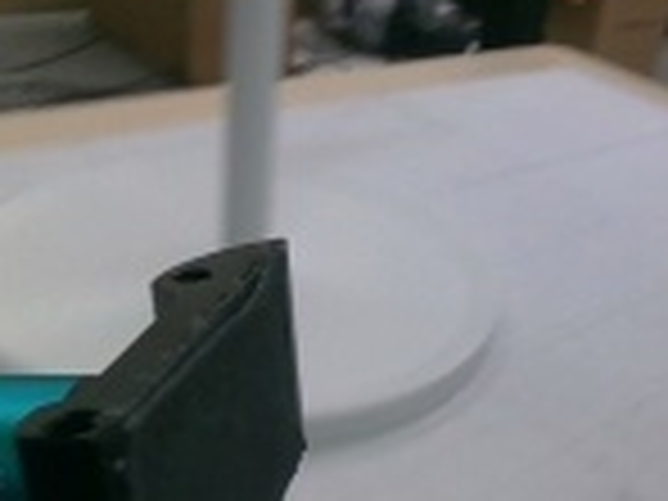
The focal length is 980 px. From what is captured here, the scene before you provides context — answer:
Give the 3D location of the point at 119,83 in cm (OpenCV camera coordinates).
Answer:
(-47.1, -38.3, 240.2)

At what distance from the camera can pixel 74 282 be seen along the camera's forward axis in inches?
15.48

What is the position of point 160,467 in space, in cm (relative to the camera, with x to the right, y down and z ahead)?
(-1.2, 1.6, 7.4)

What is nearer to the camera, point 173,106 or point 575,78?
point 173,106

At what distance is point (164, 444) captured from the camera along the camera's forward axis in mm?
75

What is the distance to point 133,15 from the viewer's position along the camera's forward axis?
8.171 ft

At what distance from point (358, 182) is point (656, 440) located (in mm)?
231

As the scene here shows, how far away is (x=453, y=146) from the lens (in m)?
0.58

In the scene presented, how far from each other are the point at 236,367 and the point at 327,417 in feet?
0.82

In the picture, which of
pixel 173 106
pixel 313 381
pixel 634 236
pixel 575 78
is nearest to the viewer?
pixel 313 381

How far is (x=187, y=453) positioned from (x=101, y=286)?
1.058 ft

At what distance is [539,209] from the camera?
0.52 meters

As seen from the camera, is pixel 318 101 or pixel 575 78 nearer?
pixel 318 101

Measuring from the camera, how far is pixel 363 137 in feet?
1.90

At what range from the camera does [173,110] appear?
0.59 m

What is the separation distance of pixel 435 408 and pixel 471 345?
32mm

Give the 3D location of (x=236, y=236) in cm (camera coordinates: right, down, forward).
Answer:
(-3.5, -0.5, 40.2)

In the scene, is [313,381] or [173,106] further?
[173,106]

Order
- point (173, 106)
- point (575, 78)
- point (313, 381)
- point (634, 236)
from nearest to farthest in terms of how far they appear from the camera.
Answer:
1. point (313, 381)
2. point (634, 236)
3. point (173, 106)
4. point (575, 78)

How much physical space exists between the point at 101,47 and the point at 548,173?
7.168ft

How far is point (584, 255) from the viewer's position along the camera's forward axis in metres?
0.47

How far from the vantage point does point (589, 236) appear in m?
0.49
